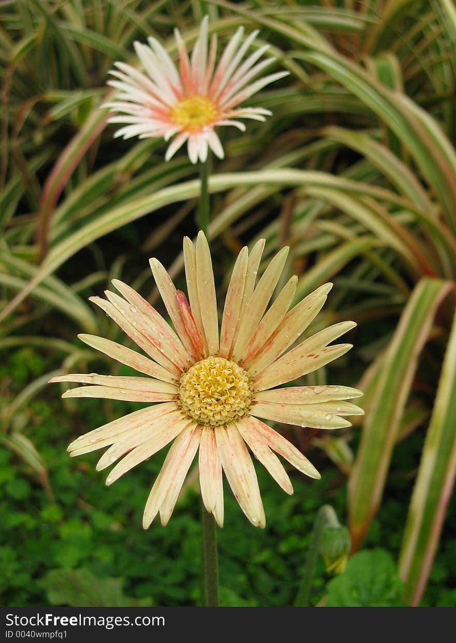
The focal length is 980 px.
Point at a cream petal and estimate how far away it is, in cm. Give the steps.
Position in the image: (119, 382)
Endpoints: (52, 378), (176, 388)
Apparent size = sqrt((176 - 52)^2 + (388 - 378)^2) = 124 px
Actual size ≈ 3.7 cm
Distance from the camera = focal length * actual size / apparent size = 980 * 3.7 / 124 = 29.2 cm
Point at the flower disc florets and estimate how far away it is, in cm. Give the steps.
Position in the image: (215, 391)
Endpoints: (179, 395), (251, 388)
Apparent size = sqrt((251 - 179)^2 + (395 - 388)^2) = 72 px
Actual size ≈ 2.2 cm
Distance from the camera = focal length * actual size / apparent size = 980 * 2.2 / 72 = 29.9 cm
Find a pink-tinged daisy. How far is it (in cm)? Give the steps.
Position in the image: (213, 381)
Endpoints: (108, 484), (329, 283)
Apparent size = sqrt((329 - 108)^2 + (484 - 283)^2) = 299 px
Actual size ≈ 8.9 cm
Distance from the camera = focal length * actual size / apparent size = 980 * 8.9 / 299 = 29.2 cm
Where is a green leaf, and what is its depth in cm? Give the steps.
Position in the image: (84, 589)
Endpoints: (39, 582), (142, 602)
Apparent size = sqrt((142 - 39)^2 + (602 - 582)^2) = 105 px
Actual size ≈ 4.0 cm
Distance from the camera = focal length * actual size / apparent size = 980 * 4.0 / 105 = 37.3 cm
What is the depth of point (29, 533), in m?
0.466
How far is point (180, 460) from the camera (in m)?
0.276
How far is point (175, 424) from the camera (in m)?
0.290
